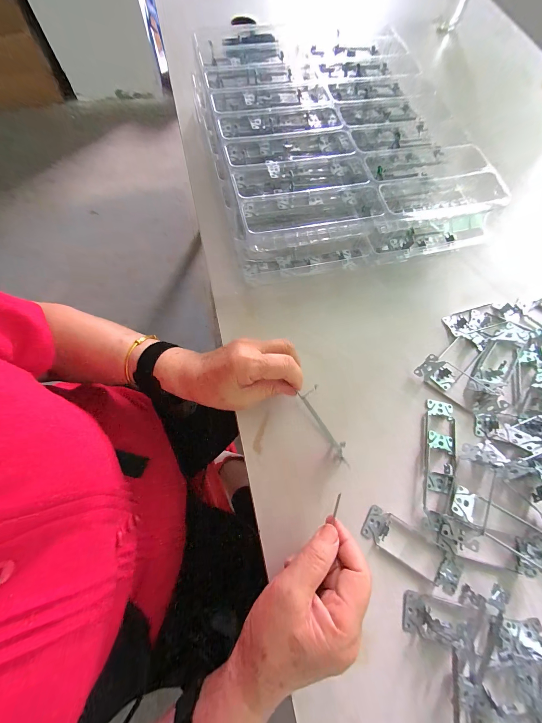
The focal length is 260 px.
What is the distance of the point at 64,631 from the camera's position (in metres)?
0.15

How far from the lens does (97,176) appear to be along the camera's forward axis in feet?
4.86

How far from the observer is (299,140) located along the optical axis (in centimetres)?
36.5

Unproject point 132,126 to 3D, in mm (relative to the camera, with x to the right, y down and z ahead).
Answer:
(-839, -1419, 1548)

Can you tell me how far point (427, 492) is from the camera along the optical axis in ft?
0.96

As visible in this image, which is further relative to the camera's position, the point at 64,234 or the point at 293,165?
the point at 64,234

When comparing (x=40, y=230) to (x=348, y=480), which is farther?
(x=40, y=230)

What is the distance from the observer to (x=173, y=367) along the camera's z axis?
286mm

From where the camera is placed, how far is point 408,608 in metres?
0.26

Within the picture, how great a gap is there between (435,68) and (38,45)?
2041 mm

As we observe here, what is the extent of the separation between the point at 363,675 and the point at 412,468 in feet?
0.65

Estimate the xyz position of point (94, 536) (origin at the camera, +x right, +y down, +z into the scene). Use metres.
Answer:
(-0.131, 0.129, 0.190)

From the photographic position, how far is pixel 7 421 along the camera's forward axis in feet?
0.55

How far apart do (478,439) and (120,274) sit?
1.70 metres

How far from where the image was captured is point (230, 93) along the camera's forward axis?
37.6cm

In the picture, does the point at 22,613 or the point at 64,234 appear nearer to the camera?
the point at 22,613

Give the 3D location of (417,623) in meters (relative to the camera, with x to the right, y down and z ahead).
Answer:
(0.144, 0.259, 0.253)

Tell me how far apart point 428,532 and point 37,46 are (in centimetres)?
260.9

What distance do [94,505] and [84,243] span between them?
1.66 metres

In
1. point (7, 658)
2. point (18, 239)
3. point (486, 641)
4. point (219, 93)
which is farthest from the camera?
point (18, 239)

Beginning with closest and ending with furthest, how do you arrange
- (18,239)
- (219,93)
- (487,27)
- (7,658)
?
1. (7,658)
2. (219,93)
3. (487,27)
4. (18,239)

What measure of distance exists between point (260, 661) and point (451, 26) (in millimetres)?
1172

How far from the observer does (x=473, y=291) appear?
385 millimetres
